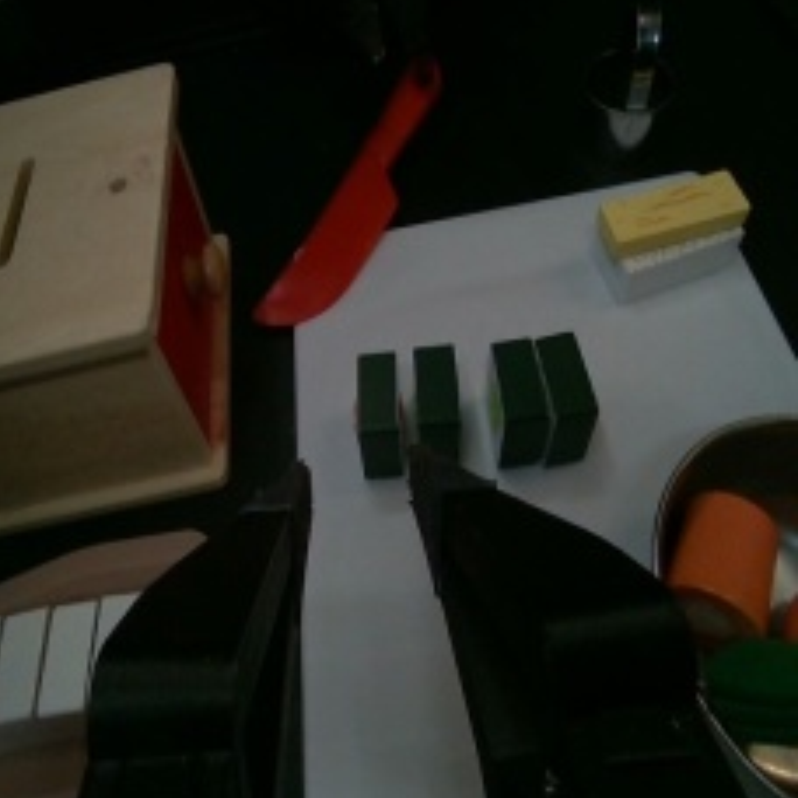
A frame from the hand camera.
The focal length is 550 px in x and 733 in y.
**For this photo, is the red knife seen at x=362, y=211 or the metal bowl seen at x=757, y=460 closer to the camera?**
the metal bowl

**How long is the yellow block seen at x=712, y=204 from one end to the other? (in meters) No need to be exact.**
0.07 m

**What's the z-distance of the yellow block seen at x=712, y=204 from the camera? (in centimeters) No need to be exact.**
30 cm

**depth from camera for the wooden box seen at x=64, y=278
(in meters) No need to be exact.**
0.25 m

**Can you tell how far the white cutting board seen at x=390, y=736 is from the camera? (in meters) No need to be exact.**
0.24 m

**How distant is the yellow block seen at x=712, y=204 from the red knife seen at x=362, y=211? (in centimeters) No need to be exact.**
21 cm

